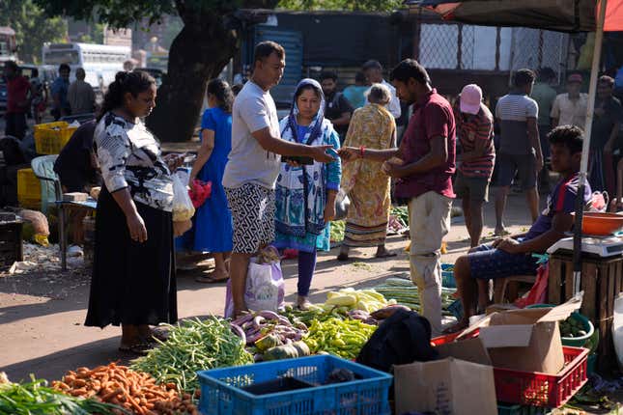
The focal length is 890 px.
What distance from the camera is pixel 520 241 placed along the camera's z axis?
20.7 feet

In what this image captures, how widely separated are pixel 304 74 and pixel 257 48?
12812 mm

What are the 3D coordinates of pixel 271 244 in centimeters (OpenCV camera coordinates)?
(-31, 29, 692)

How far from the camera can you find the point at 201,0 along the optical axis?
19.4 meters

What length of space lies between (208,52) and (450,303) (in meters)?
14.9

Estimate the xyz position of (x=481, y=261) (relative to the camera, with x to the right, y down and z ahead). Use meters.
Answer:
(1.21, 0.38, 6.36)

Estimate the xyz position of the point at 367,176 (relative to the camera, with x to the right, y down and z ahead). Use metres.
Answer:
(0.60, -0.34, 9.58)

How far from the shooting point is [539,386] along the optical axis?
4699mm

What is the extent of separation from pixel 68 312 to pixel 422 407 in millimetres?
3804

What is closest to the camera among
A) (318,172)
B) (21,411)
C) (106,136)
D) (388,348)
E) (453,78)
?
(21,411)

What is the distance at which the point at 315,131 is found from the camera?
23.3ft

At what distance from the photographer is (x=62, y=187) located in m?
9.41

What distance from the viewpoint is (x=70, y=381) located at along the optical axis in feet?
15.8

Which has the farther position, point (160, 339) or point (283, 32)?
point (283, 32)

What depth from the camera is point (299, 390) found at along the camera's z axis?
3973 mm

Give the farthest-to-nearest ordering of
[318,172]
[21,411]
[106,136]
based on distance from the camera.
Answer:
[318,172] > [106,136] > [21,411]

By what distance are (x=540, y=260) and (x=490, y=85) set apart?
36.9ft

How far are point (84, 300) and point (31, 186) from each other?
167 inches

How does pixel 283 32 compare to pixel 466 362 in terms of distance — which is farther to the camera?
pixel 283 32

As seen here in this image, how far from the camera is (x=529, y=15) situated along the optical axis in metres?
6.10

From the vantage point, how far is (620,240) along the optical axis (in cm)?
585

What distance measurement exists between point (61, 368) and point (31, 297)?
221cm
